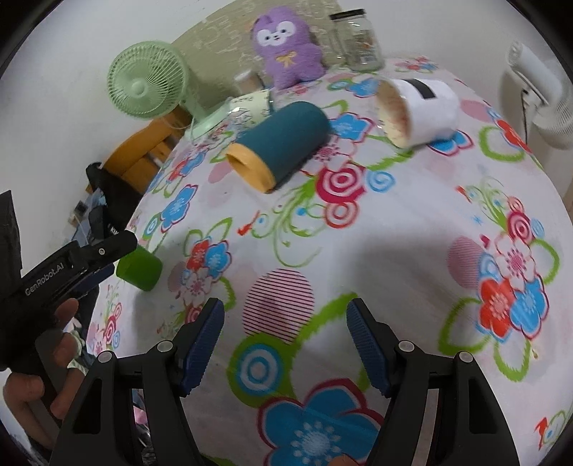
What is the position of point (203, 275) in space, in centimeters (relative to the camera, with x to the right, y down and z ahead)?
(-8.1, 3.0, 20.8)

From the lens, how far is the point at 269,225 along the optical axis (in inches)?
7.92

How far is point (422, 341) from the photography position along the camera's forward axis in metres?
0.101

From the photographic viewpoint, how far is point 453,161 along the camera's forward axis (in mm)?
145

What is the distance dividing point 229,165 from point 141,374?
29.9 cm

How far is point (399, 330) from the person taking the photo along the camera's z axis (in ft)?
0.364

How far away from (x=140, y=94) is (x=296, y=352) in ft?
1.809

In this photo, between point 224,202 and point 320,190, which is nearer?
point 320,190

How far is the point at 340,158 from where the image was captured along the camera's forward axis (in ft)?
0.677

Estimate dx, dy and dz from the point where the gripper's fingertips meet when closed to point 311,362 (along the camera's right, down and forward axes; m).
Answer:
(0.015, 0.037, -0.005)

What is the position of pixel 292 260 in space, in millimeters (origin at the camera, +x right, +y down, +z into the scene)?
(6, 11, 171)

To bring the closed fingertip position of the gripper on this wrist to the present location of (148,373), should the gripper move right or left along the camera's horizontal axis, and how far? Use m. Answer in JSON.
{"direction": "left", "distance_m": 0.047}

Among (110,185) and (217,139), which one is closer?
(217,139)

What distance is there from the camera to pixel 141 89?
0.311 m

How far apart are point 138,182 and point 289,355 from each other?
107.7 centimetres

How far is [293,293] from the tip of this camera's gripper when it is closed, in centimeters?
2.7

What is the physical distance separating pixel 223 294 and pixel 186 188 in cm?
23.4

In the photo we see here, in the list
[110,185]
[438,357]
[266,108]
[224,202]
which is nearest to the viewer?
[438,357]

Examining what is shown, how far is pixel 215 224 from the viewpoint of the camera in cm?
24.1

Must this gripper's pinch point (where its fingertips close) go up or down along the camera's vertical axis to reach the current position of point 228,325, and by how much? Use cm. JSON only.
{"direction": "down", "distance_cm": 2.8}

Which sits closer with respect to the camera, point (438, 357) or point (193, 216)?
point (438, 357)

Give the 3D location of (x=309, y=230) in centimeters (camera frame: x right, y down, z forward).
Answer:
(2.0, -1.2, 17.8)

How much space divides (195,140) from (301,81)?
0.294 meters

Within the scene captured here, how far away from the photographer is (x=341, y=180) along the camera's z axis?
0.624ft

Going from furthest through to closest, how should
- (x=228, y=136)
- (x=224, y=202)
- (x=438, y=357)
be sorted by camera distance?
(x=228, y=136)
(x=224, y=202)
(x=438, y=357)

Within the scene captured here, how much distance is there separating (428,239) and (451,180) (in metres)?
0.064

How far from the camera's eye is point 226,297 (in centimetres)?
18.1
